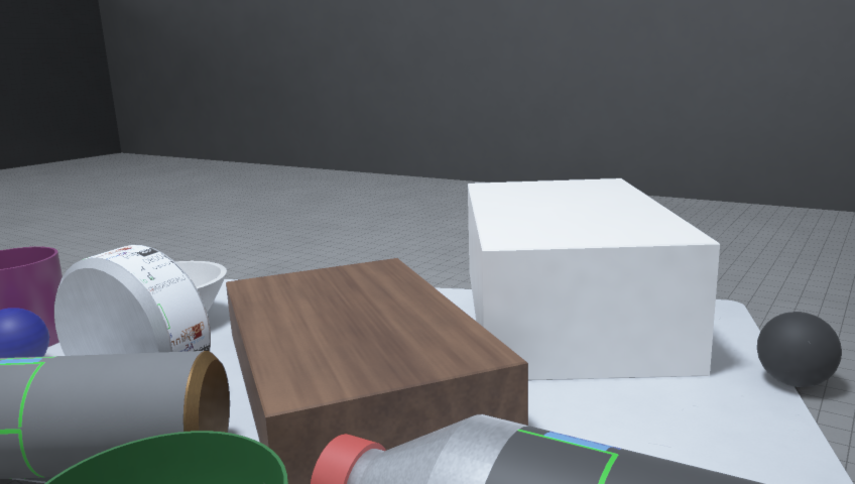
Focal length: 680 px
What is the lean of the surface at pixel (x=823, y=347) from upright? Roughly 26 deg.
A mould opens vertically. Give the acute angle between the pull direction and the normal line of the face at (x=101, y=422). Roughly 69 deg.
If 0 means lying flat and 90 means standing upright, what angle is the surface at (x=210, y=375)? Roughly 89 deg.
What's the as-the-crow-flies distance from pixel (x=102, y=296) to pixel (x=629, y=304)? Roughly 11 in.
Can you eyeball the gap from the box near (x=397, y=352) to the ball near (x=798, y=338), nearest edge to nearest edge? Roughly 5 in.
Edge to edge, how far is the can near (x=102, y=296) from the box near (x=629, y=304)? Roughly 6 in.
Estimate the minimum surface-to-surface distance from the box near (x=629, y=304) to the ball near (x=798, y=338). Roughly 1 in.
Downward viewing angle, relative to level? Roughly 15 deg.
